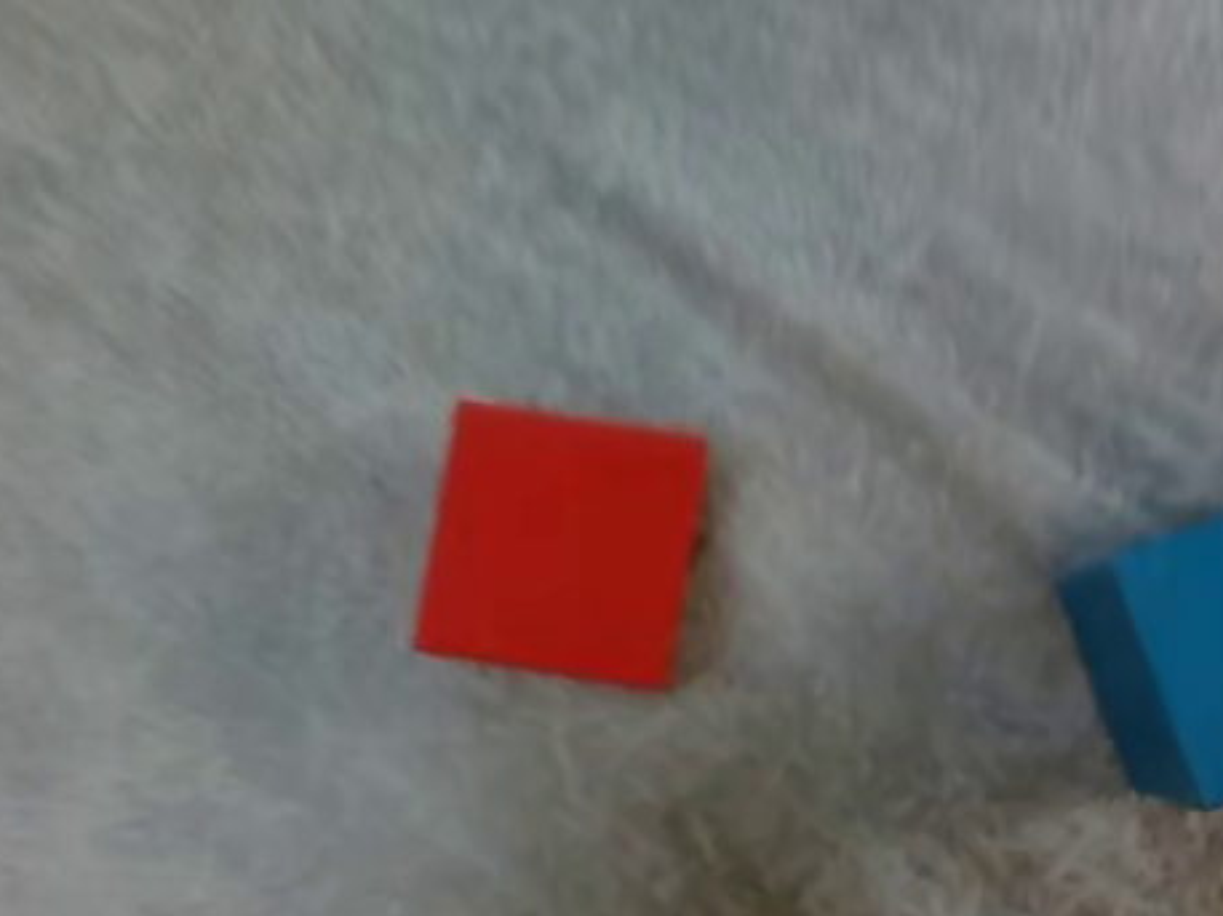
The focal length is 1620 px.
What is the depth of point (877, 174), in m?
0.26
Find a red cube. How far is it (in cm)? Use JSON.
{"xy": [564, 546], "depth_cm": 23.4}
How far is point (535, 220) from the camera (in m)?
0.26
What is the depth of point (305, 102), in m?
0.25
